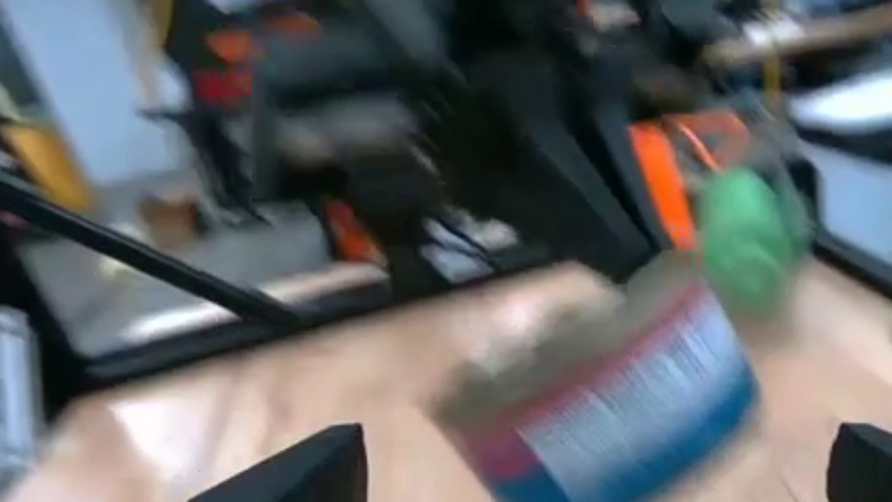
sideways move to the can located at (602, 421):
Right by 0.5 cm.
